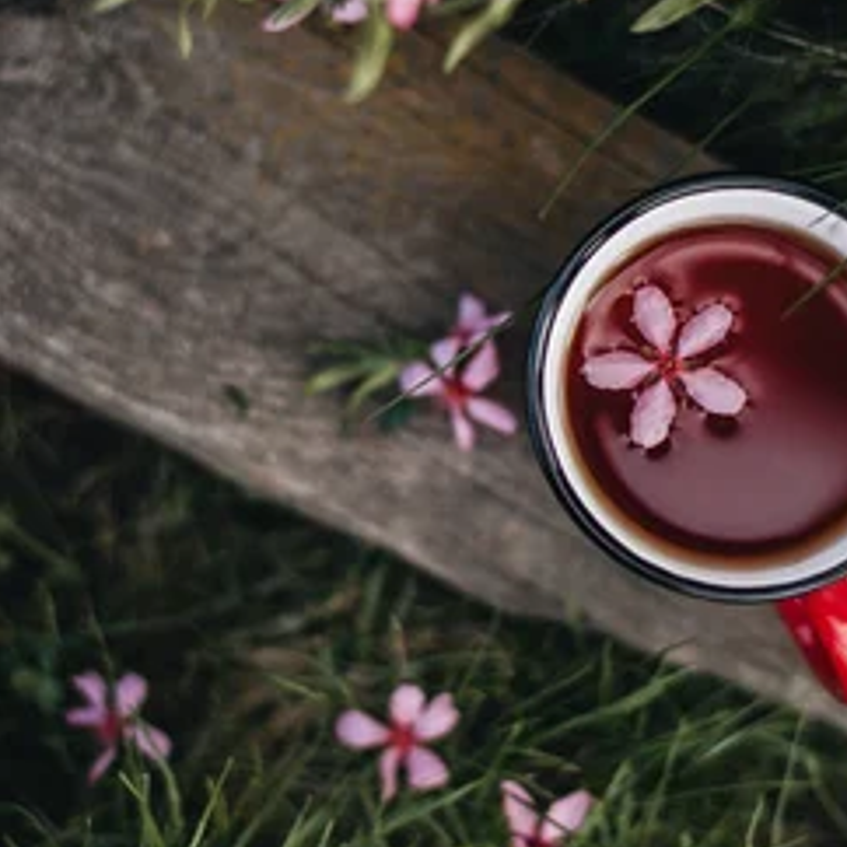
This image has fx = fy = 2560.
the red enamel mug distance from lens (cm): 52
